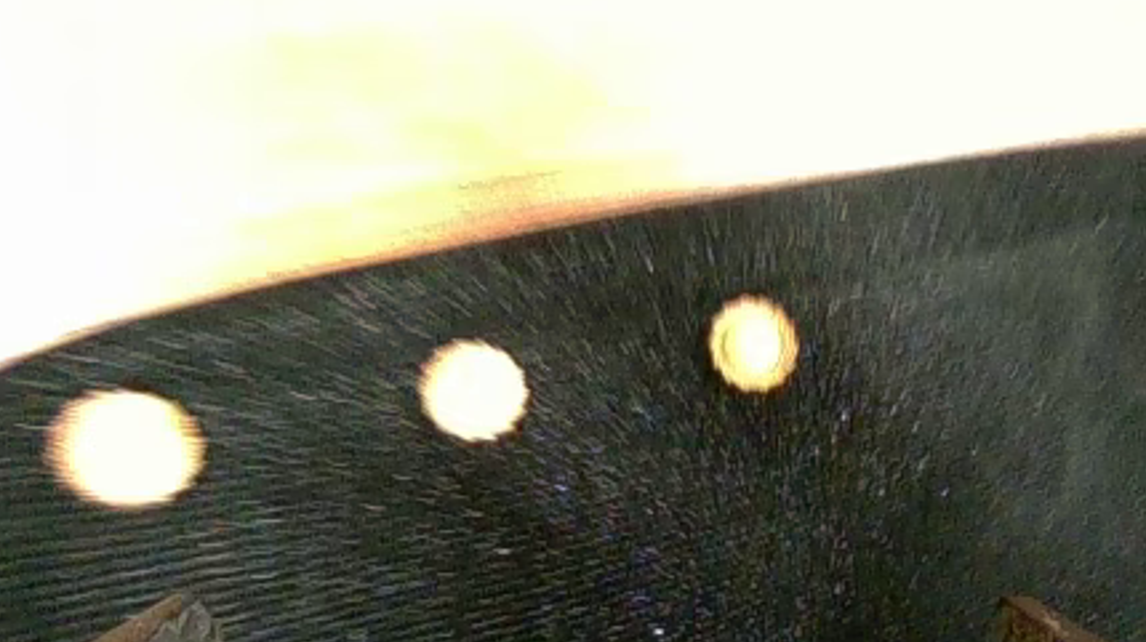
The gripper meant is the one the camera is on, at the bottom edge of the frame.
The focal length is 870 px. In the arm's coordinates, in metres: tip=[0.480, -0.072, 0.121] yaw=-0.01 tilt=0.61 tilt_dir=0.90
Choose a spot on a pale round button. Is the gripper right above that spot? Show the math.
Pale round button: pixel (475, 395)
Where the gripper would land: (406, 477)
Offset right in the picture ≈ 0.017 m
Offset up in the picture ≈ 0.020 m
Picture right, in the arm's axes = (cos(yaw), sin(yaw)) = (cos(-0.01), sin(-0.01)) = (1.000, -0.010)
Picture up, in the arm's axes = (-sin(yaw), cos(yaw)) = (0.010, 1.000)
Move = offset right · picture right + offset up · picture up = 0.017 · (1.000, -0.010) + 0.020 · (0.010, 1.000) = (0.017, 0.020) m
Goal = tip + move = (0.480, -0.072) + (0.017, 0.020) = (0.497, -0.052) m
Distance to move = √(0.017² + 0.020²) = 0.026 m
Lined up (within 0.02 m)? 0.026 ≥ 0.02, so no
